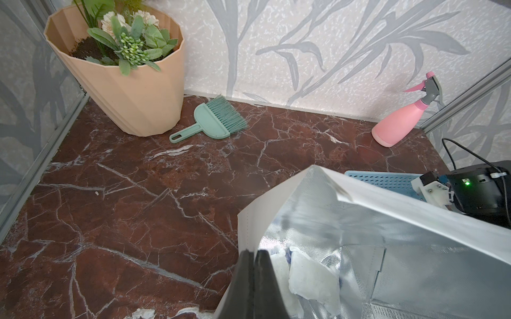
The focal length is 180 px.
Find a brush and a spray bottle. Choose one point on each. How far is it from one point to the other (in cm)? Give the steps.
Brush: pixel (219, 120), depth ≈ 48.1 cm
Spray bottle: pixel (396, 125), depth ≈ 55.2 cm
Difference in the image plane ≈ 53.4 cm
Depth difference = 55.2 - 48.1 = 7.1 cm
Total distance = √(difference in the image plane² + depth difference²) = √(53.4² + 7.1²) = 53.9 cm
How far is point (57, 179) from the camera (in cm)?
33.2
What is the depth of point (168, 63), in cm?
30.2
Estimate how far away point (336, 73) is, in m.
0.55
